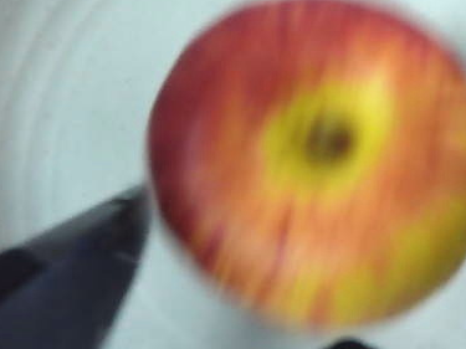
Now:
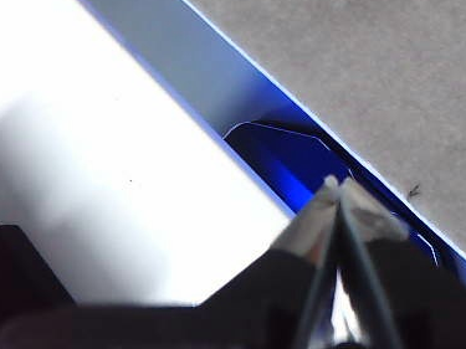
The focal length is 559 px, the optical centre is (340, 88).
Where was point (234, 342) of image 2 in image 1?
on the gripper
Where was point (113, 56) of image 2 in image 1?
out of view
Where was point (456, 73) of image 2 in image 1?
out of view
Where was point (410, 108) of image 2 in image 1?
out of view
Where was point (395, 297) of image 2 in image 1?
on the gripper
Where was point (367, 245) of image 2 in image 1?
on the gripper
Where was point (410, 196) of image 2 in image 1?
out of view
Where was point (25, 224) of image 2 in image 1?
out of view
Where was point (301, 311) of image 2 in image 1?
on the gripper
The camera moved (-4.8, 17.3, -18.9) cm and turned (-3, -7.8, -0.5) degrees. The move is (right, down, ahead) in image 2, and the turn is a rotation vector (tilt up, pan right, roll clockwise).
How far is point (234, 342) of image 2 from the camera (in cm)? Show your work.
In image 1: it moves with the camera, so can't triangulate
Estimated depth ≈ 5.3 cm
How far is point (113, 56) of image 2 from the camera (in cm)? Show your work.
In image 1: out of view, so can't triangulate
Estimated depth ≈ 37.6 cm
